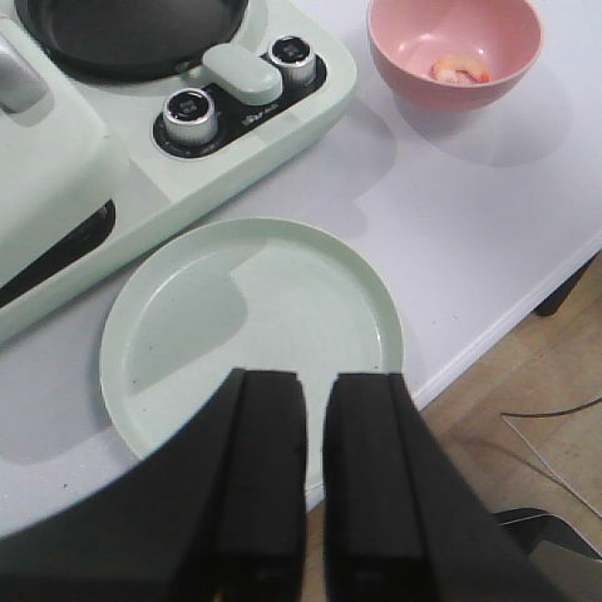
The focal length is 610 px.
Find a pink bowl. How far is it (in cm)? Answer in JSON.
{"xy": [413, 31], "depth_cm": 51.8}
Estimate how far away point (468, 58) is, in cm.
51.6
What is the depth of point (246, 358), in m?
0.388
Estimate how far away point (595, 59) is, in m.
0.542
